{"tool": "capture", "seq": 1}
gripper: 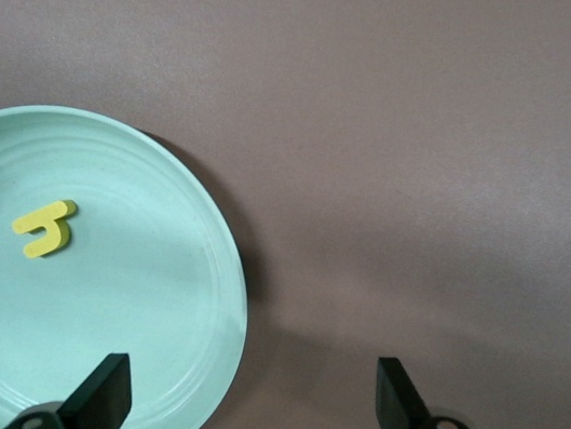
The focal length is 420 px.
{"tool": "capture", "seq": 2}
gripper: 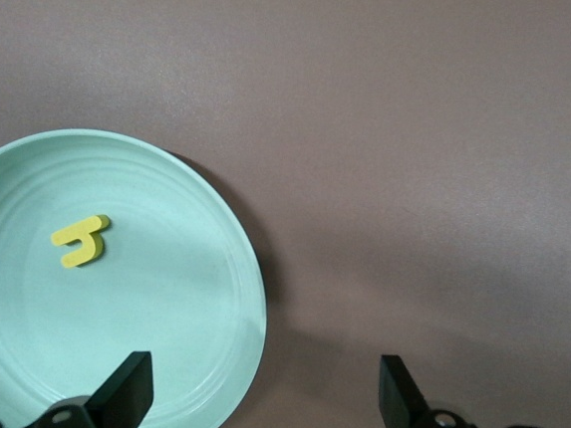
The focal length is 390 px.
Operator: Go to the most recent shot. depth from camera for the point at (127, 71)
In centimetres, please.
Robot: 22.9 cm.
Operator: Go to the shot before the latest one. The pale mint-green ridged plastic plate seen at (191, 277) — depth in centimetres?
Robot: 23.2 cm.
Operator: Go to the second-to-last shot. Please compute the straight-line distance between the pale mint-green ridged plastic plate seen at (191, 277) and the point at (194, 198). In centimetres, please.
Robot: 4.7 cm.
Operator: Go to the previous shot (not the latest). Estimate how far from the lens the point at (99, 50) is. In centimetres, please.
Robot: 22.4 cm.
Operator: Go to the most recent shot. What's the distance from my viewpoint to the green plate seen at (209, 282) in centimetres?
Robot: 23.4 cm.
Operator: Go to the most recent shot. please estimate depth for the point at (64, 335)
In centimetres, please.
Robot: 24.4 cm.
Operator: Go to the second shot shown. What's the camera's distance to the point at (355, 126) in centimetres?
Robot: 22.5 cm.
